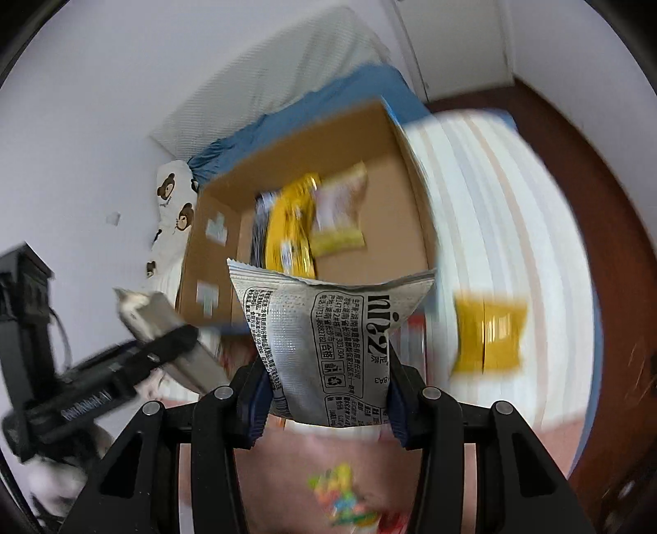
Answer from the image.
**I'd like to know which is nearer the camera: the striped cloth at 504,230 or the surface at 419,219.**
the striped cloth at 504,230

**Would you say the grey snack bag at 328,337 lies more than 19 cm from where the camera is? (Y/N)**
N

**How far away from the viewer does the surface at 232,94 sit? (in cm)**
107.9 cm

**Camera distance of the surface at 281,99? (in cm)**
115.2 cm

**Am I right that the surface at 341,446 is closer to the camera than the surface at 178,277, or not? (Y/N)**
Y

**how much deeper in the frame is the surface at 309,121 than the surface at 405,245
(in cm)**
70.1 cm

